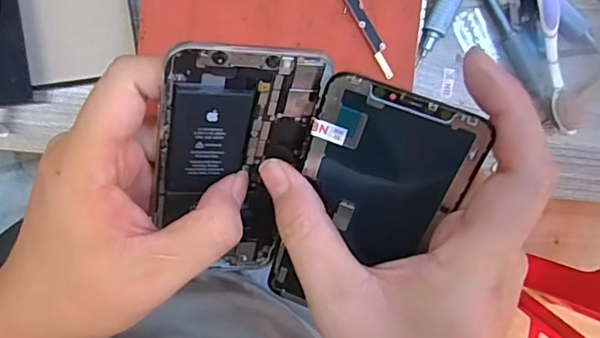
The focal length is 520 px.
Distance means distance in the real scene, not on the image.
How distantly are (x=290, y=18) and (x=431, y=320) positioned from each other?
0.180m

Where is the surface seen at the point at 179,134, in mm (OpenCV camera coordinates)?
(-52, -15, 222)

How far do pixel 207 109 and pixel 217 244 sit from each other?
0.186ft

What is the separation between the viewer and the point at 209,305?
0.396 m

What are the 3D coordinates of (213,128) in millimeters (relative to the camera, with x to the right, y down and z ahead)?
(-38, -18, 224)

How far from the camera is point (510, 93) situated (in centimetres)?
19.9

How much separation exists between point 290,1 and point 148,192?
13.7cm

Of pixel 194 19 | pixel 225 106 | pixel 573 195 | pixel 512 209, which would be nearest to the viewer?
pixel 512 209

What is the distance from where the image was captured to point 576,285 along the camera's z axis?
2.818 feet

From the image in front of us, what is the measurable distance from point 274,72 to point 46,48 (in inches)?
6.97

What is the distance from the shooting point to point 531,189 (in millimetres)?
196

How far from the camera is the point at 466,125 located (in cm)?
20.5

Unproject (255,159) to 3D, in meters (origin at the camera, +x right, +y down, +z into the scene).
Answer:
(-0.021, -0.005, 0.242)

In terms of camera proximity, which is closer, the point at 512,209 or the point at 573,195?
the point at 512,209

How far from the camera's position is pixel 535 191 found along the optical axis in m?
0.196

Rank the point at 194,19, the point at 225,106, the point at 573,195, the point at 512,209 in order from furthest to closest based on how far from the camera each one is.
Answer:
the point at 573,195 → the point at 194,19 → the point at 225,106 → the point at 512,209

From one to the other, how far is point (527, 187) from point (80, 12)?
267mm

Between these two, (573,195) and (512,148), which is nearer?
(512,148)

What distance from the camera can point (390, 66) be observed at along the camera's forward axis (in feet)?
1.021

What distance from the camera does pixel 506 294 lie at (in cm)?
20.5

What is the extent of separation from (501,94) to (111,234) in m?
0.161

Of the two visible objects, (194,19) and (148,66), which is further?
(194,19)

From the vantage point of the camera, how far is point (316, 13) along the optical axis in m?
0.301
